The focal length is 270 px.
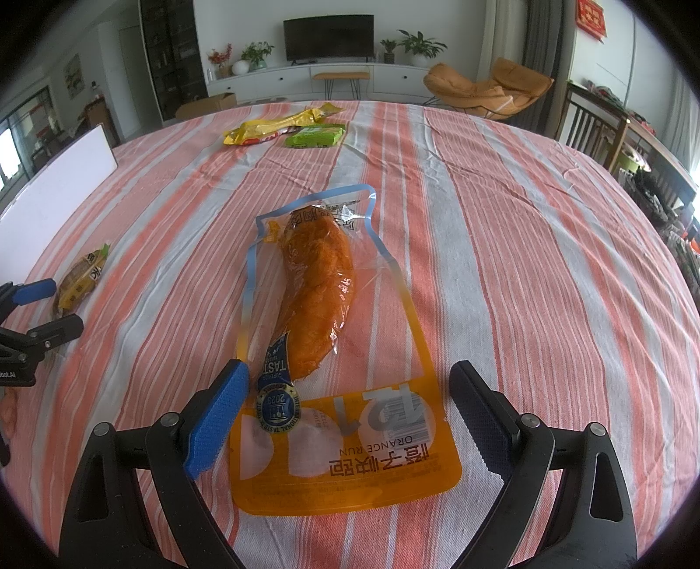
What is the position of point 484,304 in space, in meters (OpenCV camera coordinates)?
(0.074, 0.007, 0.133)

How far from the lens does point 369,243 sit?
16.2cm

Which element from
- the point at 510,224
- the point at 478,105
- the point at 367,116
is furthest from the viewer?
the point at 478,105

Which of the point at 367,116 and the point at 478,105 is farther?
the point at 478,105

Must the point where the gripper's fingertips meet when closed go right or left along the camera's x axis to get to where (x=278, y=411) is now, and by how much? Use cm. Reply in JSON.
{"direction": "left", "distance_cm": 2.9}

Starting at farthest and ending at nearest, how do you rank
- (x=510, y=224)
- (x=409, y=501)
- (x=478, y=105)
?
(x=478, y=105)
(x=510, y=224)
(x=409, y=501)

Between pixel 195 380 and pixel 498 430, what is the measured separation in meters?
0.128

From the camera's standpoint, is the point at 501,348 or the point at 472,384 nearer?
the point at 472,384

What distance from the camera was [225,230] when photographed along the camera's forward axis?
0.584ft

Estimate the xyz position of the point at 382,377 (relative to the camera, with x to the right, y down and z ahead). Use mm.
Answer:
(15, 37, 112)

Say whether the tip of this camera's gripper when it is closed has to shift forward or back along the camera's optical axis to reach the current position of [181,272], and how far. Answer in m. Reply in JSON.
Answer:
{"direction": "forward", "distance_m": 0.026}

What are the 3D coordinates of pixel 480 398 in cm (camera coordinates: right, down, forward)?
(4.5, 3.6, 7.9)

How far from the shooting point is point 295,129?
0.284 meters

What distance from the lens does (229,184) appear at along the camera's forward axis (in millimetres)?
219

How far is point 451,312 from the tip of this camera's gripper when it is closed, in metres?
0.058

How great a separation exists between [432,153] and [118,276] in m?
0.309

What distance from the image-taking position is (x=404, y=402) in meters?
0.102

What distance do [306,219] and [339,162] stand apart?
0.115 meters

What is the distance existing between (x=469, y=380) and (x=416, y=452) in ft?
0.110

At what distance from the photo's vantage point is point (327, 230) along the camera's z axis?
0.466 ft

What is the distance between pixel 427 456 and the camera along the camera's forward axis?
0.277ft

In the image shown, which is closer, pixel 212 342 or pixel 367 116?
pixel 212 342

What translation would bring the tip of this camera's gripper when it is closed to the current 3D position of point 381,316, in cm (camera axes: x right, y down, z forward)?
(1.6, -2.4, 0.2)

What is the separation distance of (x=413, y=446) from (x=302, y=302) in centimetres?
7.7

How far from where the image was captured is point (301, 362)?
0.357ft

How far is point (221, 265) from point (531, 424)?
175 millimetres

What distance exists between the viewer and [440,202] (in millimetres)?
189
